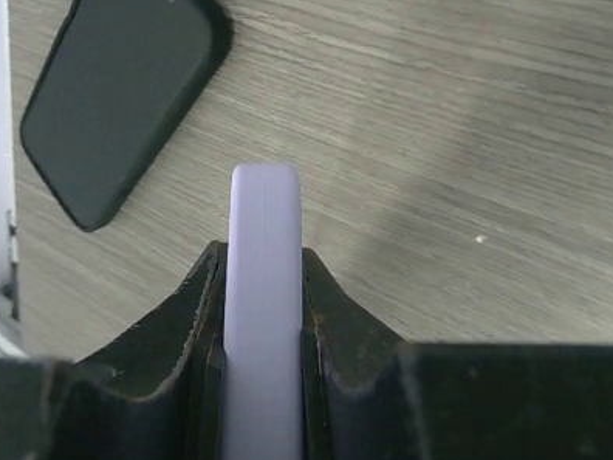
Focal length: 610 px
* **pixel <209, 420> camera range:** 77 millimeters
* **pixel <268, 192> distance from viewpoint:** 119 millimeters
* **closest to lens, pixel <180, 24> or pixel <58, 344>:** pixel <180, 24>
